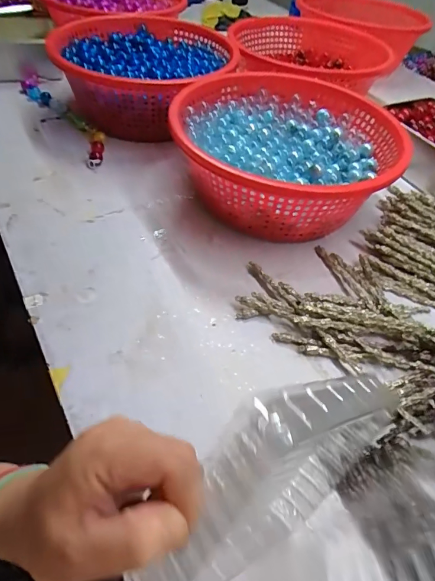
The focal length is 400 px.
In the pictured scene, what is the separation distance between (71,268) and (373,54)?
2.986 feet

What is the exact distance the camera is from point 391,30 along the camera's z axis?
937mm

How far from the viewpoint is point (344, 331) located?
1.656 ft

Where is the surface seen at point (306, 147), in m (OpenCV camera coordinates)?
(0.150, -0.240, 0.673)

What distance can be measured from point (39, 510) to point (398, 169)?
21.78 inches

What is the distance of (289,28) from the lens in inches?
38.76

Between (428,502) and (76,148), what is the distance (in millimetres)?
751

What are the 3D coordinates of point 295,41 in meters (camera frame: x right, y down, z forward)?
(0.200, -0.638, 1.026)

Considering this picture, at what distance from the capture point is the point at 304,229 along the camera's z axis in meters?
0.589

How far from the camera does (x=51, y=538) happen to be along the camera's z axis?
18.2 centimetres

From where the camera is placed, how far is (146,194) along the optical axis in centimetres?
66.0

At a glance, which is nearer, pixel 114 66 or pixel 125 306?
pixel 125 306

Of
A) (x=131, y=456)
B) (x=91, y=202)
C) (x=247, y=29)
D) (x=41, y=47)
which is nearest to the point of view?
(x=131, y=456)

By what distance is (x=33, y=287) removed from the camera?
0.525 meters

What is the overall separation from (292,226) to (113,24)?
66.3cm

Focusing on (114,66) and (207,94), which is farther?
(114,66)

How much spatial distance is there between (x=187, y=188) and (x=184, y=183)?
0.059ft

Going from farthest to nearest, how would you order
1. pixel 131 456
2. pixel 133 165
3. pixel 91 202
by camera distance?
1. pixel 133 165
2. pixel 91 202
3. pixel 131 456

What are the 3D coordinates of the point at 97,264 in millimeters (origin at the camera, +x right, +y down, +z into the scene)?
(-171, -37, 568)

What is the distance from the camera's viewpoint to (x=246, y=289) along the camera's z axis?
55.4cm

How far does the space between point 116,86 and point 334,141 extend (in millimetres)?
374

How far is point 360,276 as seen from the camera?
57.9 cm

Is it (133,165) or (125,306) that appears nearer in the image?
(125,306)
